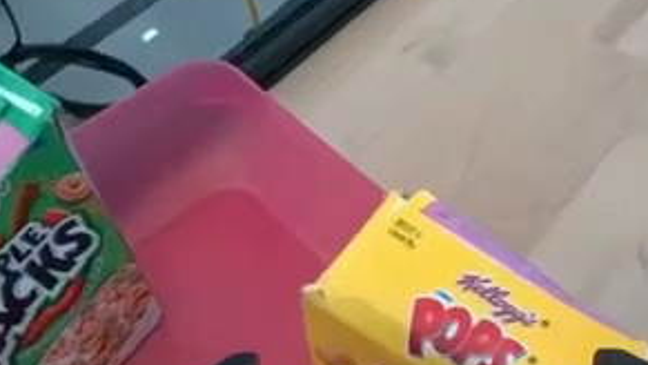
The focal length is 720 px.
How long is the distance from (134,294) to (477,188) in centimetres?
15.7

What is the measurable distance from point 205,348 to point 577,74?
0.230 m

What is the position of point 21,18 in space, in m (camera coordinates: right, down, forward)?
(-0.741, -0.397, 1.844)

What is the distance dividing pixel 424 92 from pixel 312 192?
0.105 meters

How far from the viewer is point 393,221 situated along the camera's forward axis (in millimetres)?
164

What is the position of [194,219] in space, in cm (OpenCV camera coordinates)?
(-5.7, 1.7, 32.5)

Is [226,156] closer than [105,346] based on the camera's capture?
No

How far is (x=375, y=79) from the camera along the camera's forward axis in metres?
0.376

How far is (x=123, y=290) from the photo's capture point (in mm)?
262

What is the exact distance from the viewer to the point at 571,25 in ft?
1.284

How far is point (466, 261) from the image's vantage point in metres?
0.154

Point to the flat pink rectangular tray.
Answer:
(230, 223)

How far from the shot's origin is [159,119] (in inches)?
11.69

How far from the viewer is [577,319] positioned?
0.141m

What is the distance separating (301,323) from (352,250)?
13.3 centimetres

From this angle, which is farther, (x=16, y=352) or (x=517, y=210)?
(x=517, y=210)

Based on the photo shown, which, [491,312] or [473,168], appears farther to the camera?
[473,168]

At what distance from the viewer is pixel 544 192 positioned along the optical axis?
323mm
